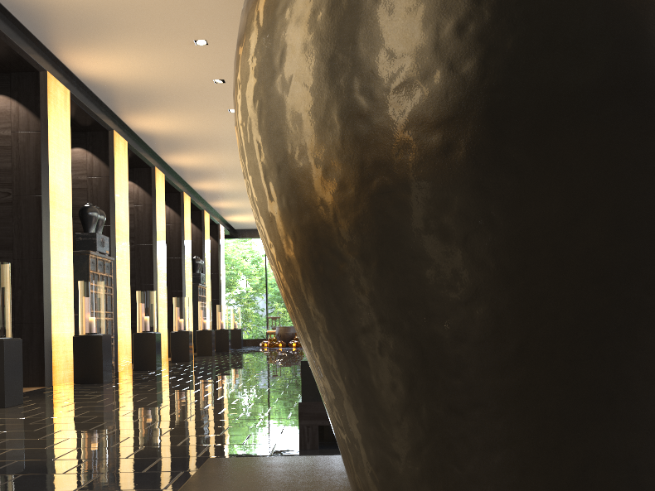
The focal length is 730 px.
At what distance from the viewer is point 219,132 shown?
14.0 metres

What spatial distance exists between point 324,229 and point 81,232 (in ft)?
42.8

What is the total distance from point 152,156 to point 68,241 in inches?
215

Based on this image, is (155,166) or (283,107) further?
(155,166)

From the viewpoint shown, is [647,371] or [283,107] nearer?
[647,371]

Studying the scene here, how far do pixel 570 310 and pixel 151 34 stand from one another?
9.85m

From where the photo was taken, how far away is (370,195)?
0.24 meters

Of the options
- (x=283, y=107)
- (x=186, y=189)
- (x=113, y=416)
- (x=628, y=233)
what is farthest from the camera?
(x=186, y=189)

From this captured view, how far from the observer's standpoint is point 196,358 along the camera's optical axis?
16.9 metres

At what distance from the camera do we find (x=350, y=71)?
0.24 m

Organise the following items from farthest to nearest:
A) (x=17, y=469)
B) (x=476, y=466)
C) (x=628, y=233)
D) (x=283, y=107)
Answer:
(x=17, y=469) > (x=283, y=107) > (x=476, y=466) > (x=628, y=233)

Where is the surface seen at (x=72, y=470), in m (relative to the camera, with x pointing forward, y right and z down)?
(3.67, -1.31, 1.15)

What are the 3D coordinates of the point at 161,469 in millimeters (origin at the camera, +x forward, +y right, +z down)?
(3642, -845, 1139)

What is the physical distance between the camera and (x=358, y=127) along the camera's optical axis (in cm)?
24

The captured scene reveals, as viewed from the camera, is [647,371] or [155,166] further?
[155,166]

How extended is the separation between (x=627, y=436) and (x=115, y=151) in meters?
13.4

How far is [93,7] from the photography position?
340 inches

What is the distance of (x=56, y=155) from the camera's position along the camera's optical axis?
10.2m

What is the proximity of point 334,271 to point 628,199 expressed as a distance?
103 mm

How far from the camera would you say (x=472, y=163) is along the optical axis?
22 cm

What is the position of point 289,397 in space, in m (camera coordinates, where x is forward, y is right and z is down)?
(7.30, -0.38, 1.53)

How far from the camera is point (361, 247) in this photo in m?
0.25

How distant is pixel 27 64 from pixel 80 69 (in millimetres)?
1042
